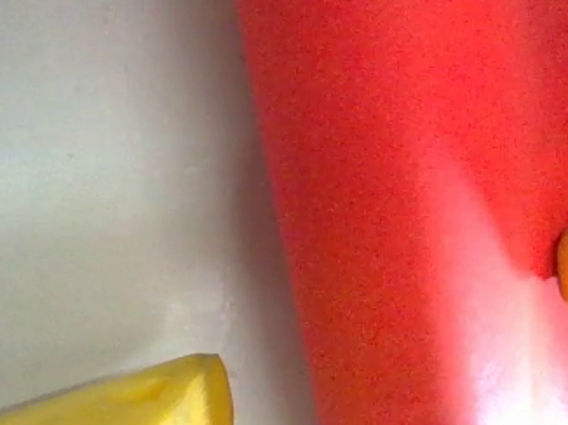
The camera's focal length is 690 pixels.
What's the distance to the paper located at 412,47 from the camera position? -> 10.2 centimeters.
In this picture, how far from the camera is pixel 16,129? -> 9.3 centimeters.
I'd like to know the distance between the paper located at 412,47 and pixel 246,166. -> 3.1 centimeters.
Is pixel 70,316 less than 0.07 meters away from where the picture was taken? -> No.
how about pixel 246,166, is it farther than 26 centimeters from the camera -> No.
